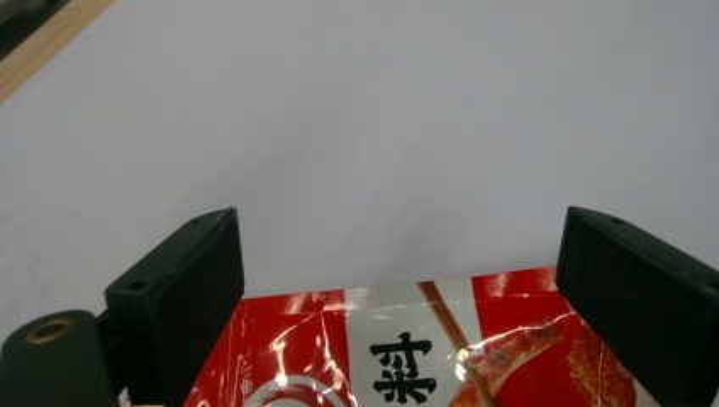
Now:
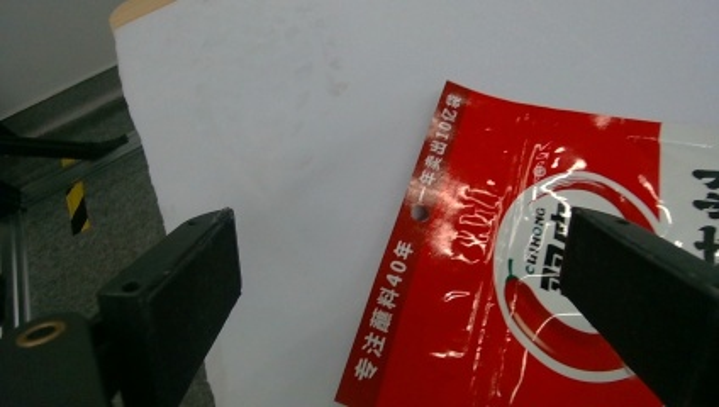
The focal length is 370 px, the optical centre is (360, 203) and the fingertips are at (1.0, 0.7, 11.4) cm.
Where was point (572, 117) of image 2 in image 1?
[268, 305]
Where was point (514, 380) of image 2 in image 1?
out of view
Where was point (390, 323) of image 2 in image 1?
out of view
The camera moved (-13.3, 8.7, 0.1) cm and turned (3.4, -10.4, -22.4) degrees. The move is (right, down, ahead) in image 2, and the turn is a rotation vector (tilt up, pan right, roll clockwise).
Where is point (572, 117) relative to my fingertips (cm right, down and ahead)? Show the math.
Match in image 1: (268, 305)
Lens distortion: small
With the camera's turn undone = (268, 305) rotated by (-3.4, 10.4, 22.4) degrees = (299, 295)
Shift in x = 299 - 572 = -273 px
Pixels from centre = 299 - 360 = -61 px
Depth = (focal length * move right - pixels from centre * move ahead) / shift = (370 * (-13.3) - (-61) * 0.1) / (-273) = (-4921 - (-6.1)) / (-273) = -4914.9 / (-273) = 18.0 cm
Right of the camera = (x - centre x) * depth / focal length = (572 - 360) * 18.0 / 370 = 10.3 cm
Down from the camera = (y - centre y) * depth / focal length = (117 - 203) * 18.0 / 370 = -4.2 cm
From the fingertips = (right, down, depth) - fingertips = (10.3, -4.2, 18.0) - (1.0, 0.7, 11.4) = (9.3, -4.9, 6.6) cm
Would the fingertips close on that exact spot? no
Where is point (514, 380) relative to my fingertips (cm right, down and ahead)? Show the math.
Match in image 1: out of view, so can't triangulate
Estimated depth: about 12.8 cm
Right of the camera = (x - centre x) * depth / focal length = (514 - 360) * 12.8 / 370 = 5.3 cm
Down from the camera = (y - centre y) * depth / focal length = (380 - 203) * 12.8 / 370 = 6.1 cm
From the fingertips = (right, down, depth) - fingertips = (5.3, 6.1, 12.8) - (1.0, 0.7, 11.4) = (4.3, 5.4, 1.4) cm
Would the fingertips close on that exact spot? no
